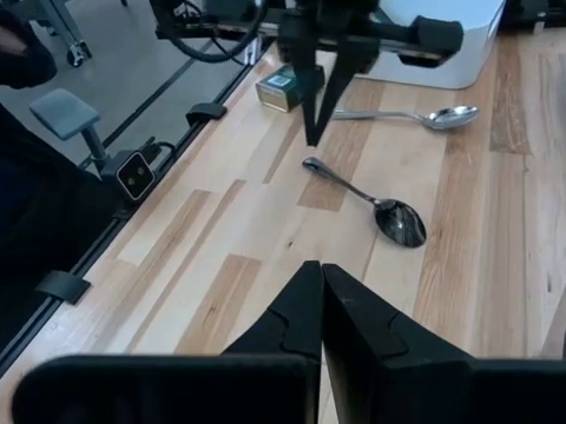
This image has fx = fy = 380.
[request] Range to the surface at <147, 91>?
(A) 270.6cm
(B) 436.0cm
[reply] A
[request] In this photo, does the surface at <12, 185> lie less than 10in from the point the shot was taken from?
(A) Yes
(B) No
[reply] B
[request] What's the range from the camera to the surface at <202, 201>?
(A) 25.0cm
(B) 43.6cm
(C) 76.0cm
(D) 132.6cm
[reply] B
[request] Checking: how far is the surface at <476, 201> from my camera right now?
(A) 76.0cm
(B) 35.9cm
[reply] B
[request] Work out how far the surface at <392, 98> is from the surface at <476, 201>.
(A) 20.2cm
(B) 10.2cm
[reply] A
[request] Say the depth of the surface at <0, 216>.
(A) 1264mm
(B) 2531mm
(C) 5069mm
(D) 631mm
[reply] D
